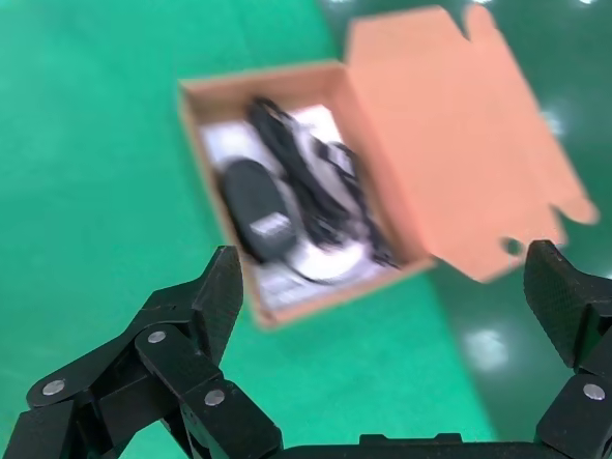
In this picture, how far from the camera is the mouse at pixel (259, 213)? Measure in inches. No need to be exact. Approximately 18 inches.
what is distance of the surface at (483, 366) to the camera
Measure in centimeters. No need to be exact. Approximately 48 centimeters.
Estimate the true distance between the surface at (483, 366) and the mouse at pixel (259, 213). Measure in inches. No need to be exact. Approximately 12 inches.
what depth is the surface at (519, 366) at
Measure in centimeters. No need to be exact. Approximately 50 centimeters.
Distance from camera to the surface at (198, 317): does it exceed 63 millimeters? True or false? True.
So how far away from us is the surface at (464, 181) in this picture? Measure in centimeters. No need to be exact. Approximately 48 centimeters.
